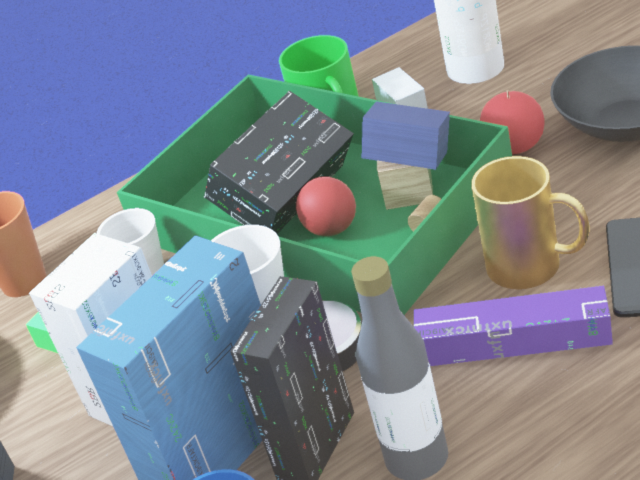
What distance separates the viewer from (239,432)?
1.159 m

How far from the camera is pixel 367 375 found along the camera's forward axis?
1043 mm

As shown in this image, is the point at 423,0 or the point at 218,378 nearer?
the point at 218,378

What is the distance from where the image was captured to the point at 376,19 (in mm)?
3216

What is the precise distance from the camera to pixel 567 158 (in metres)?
1.434

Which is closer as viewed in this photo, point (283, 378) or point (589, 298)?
point (283, 378)

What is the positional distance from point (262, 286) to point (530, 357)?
27.9 cm

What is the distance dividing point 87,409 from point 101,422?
2.0 centimetres

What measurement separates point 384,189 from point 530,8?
461 mm

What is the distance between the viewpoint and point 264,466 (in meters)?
1.167

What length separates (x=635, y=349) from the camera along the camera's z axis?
1.181m

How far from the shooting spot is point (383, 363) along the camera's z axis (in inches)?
40.46

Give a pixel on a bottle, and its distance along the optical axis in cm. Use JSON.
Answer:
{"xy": [397, 378], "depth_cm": 103.3}

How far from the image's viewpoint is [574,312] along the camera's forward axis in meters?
1.181

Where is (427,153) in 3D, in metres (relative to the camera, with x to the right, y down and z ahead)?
(0.119, -0.096, 1.366)

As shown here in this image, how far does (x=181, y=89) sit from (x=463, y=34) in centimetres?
168.9

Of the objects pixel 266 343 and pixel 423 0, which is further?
pixel 423 0

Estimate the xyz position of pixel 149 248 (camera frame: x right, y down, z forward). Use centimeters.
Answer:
(-19.0, 0.9, 137.1)
